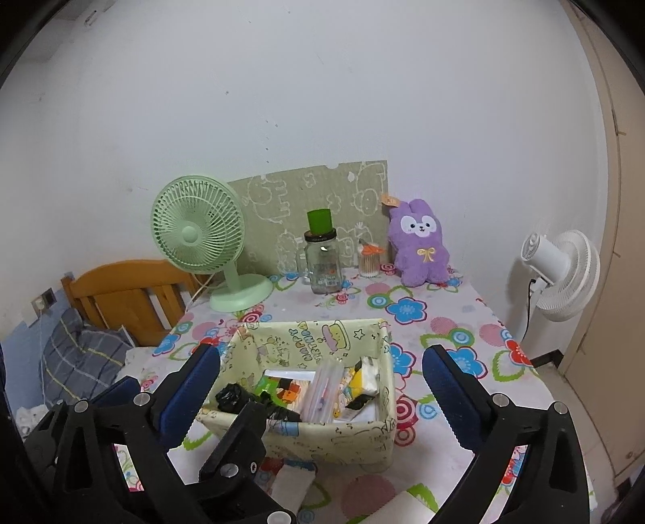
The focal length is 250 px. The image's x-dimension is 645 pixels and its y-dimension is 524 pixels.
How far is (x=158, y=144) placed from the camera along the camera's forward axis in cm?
54.2

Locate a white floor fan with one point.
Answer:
[560,273]

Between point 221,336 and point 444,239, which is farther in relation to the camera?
point 444,239

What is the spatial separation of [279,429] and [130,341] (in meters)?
0.969

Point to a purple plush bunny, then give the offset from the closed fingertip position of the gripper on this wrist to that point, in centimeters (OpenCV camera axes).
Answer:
(421, 246), offset (22.4, -10.3, 39.5)

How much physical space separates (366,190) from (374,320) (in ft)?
1.349

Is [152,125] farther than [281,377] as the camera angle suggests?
Yes

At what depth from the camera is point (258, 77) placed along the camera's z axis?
0.471 meters

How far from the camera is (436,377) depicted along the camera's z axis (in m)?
0.091

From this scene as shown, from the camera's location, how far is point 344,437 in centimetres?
17.6

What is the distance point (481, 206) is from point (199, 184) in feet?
2.347

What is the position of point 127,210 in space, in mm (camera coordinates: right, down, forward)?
(-651, -221, 627)

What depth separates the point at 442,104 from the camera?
1.569 feet

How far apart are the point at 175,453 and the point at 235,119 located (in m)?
0.711

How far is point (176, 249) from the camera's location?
1.461ft

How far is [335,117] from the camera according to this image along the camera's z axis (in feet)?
1.710

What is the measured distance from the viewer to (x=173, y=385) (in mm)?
72

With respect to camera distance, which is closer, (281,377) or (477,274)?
(281,377)

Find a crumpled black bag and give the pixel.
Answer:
(242, 400)

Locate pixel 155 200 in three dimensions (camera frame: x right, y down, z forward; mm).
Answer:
(-333, -151, 404)

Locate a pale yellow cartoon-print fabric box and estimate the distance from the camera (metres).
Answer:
[354,439], 0.176 metres
